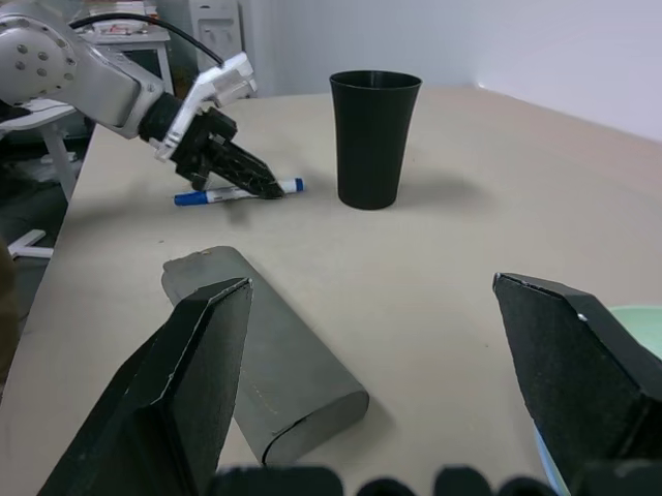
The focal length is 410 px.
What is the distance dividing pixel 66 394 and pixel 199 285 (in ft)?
0.299

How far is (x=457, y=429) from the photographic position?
199 mm

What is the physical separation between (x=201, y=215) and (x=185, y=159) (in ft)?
0.173

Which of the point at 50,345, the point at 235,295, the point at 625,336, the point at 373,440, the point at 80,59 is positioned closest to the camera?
the point at 625,336

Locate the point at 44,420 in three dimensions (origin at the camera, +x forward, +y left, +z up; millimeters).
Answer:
(200, 141, -86)

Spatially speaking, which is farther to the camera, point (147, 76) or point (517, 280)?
point (147, 76)

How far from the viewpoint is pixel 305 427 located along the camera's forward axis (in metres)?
0.178

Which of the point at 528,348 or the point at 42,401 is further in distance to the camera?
the point at 42,401

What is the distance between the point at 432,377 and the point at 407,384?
0.016m

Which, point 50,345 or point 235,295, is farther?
point 50,345

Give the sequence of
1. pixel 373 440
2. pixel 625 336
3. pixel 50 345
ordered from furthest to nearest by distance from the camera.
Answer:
pixel 50 345, pixel 373 440, pixel 625 336

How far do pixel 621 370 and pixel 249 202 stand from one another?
361mm

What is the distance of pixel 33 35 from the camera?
0.281 m

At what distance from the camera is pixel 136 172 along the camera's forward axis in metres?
0.452

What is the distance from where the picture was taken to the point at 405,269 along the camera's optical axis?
30.6 cm

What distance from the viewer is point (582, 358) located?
2.68 inches

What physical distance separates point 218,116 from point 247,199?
0.270ft

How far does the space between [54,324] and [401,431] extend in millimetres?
222

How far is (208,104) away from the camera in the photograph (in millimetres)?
357

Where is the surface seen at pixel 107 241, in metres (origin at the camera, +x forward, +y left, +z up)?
(0.335, 0.182, 0.006)

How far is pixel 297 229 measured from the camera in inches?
13.89

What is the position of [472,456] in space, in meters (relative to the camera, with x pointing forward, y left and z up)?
(0.187, -0.068, -0.097)

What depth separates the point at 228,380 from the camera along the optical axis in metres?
0.083
